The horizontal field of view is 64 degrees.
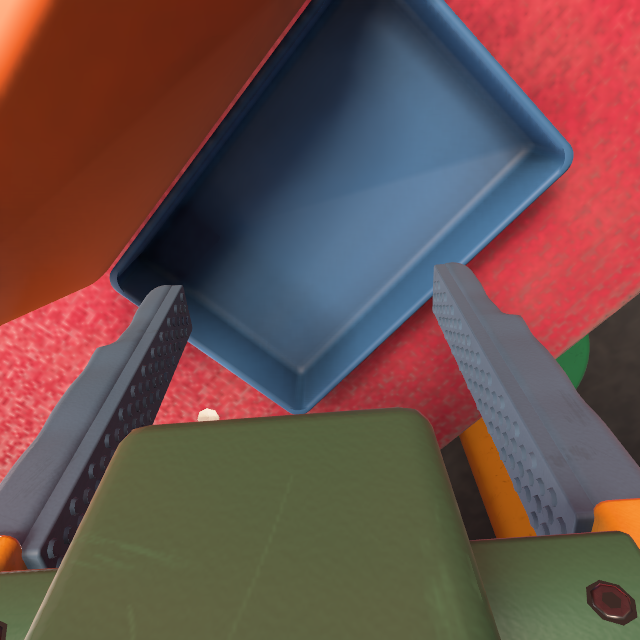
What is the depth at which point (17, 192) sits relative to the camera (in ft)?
0.393

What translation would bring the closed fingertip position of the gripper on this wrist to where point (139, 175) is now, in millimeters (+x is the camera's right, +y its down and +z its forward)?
(-58, -42, 5)

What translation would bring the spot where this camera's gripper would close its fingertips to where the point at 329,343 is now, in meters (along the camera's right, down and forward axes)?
(0.009, 0.021, 0.121)

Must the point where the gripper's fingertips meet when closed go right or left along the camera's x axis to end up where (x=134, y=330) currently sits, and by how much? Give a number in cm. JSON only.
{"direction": "left", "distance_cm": 4.7}

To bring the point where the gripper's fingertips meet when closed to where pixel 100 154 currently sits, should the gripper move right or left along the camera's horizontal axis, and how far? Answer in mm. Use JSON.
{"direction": "left", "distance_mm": 57}

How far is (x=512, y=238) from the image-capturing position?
266mm

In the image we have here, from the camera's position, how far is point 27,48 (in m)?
0.089

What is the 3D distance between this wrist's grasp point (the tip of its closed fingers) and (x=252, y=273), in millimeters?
109

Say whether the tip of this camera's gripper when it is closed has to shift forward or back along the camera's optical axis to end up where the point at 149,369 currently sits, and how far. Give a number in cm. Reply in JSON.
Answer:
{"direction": "back", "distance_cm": 3.9}

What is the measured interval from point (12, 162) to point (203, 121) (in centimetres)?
8.9

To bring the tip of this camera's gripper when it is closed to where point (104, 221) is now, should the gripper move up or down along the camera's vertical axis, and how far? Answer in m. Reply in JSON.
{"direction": "up", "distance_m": 0.027}

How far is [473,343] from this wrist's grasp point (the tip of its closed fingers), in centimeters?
6.2

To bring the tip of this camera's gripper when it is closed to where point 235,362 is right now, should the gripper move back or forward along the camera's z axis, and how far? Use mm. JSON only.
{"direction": "forward", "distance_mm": 90}

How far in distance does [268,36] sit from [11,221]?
0.349ft

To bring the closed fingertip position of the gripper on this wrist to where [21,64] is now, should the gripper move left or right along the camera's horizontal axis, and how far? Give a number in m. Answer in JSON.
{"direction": "left", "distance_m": 0.050}

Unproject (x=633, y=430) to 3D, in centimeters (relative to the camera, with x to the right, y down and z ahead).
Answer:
(76.9, 27.1, 124.6)

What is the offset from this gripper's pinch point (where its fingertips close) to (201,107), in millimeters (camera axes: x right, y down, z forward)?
(-37, -65, 6)

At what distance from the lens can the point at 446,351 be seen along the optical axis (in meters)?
0.296

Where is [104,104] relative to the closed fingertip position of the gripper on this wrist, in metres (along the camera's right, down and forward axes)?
(-0.049, -0.044, -0.046)

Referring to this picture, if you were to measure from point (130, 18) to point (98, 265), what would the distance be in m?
0.123
